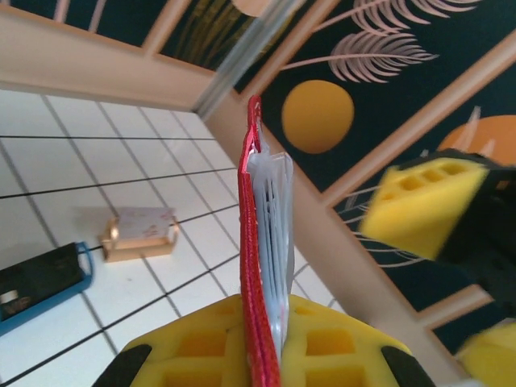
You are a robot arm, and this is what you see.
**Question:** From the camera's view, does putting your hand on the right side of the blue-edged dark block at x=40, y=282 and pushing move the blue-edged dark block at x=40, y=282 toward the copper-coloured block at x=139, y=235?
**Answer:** no

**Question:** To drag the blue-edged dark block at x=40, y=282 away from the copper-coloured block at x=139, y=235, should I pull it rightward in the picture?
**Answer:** no

